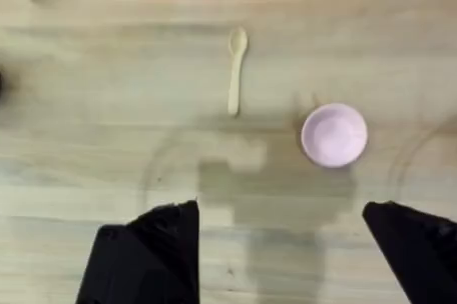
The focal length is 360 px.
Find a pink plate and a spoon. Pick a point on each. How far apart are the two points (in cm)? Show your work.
Pink plate: pixel (333, 135), depth: about 46.2 cm
Spoon: pixel (235, 70), depth: about 47.8 cm
Difference across the image: about 15.1 cm
Depth difference = 47.8 - 46.2 = 1.6 cm
Straight-line distance = sqrt(difference across the image^2 + depth difference^2) = sqrt(15.1^2 + 1.6^2) = 15.2 cm
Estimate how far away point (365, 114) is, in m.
0.461
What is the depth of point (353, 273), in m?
0.479
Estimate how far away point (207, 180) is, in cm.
49.4
